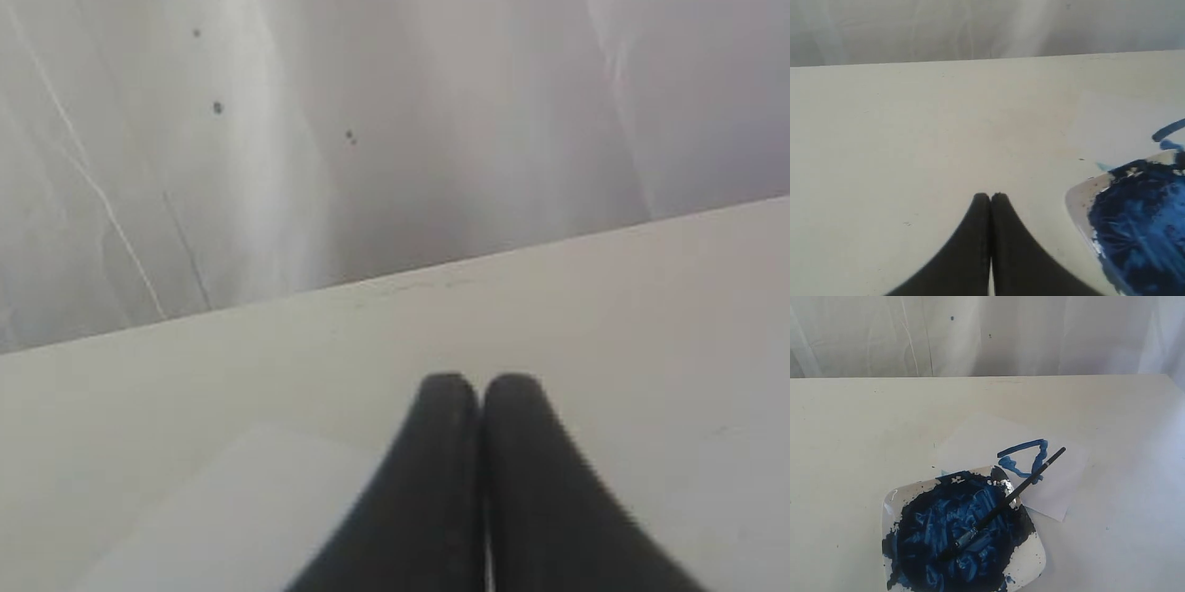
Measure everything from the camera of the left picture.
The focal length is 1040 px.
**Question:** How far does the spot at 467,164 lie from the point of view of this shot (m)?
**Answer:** 0.847 meters

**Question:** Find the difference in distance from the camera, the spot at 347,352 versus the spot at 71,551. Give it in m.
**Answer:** 0.102 meters

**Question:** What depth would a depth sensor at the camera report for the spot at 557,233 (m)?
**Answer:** 0.861 meters

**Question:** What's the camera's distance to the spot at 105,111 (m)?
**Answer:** 0.904 meters

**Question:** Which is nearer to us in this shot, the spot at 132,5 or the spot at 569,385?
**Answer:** the spot at 569,385

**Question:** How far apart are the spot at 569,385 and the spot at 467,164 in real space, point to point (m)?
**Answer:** 0.278 meters

